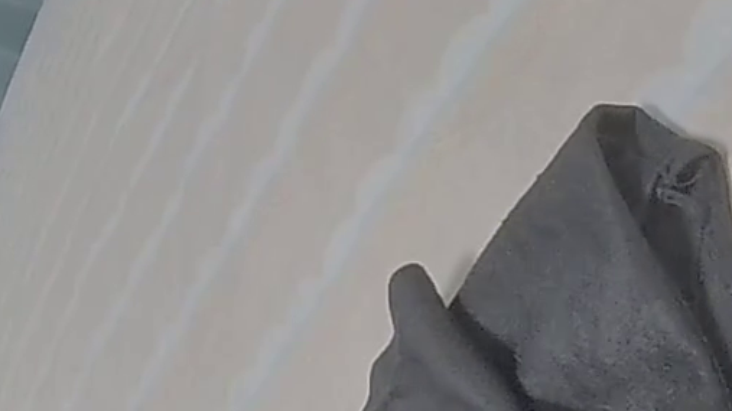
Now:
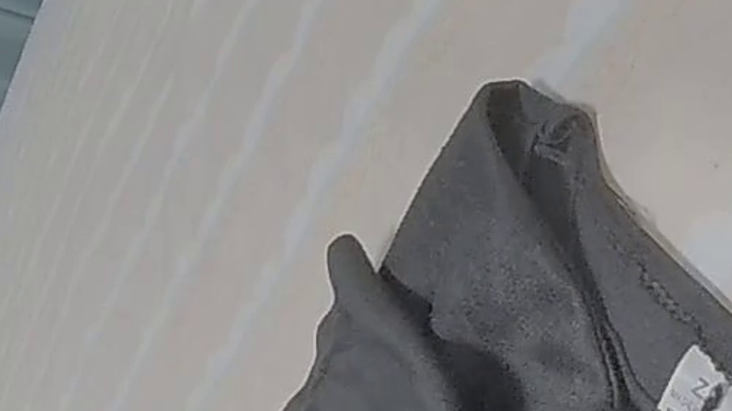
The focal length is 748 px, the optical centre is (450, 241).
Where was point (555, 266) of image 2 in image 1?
[684, 339]
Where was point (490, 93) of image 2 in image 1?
[600, 116]
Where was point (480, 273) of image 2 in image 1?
[585, 326]
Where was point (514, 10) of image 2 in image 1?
[619, 20]
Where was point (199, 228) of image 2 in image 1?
[225, 235]
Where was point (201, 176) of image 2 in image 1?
[228, 177]
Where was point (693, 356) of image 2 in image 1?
out of view
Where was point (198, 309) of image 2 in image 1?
[222, 325]
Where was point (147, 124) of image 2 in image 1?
[167, 113]
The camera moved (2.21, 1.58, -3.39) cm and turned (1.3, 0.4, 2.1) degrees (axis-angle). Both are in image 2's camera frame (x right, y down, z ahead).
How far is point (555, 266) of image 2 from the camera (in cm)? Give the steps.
Same point in image 1: (684, 339)
Lens distortion: small
Without the rotation = (684, 339) rotated by (-1.3, -0.4, -2.1) degrees = (683, 348)
Parallax in x = 683 − 555 = 128 px
Pixels from centre = 683 − 450 = 233 px
Depth = (focal length × move right − pixels from centre × move ahead) ÷ parallax = (748 × 2.21 − 233 × (-3.39)) ÷ 128 = (1653.08 − (-789.87)) ÷ 128 = 2442.95 ÷ 128 = 19.1 cm
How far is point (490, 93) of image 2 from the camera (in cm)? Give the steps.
Same point in image 1: (600, 116)
Lens distortion: small
Without the rotation = (600, 116) rotated by (-1.3, -0.4, -2.1) degrees = (590, 128)
Parallax in x = 590 − 490 = 100 px
Pixels from centre = 590 − 450 = 140 px
Depth = (focal length × move right − pixels from centre × move ahead) ÷ parallax = (748 × 2.21 − 140 × (-3.39)) ÷ 100 = (1653.08 − (-474.6)) ÷ 100 = 2127.68 ÷ 100 = 21.3 cm
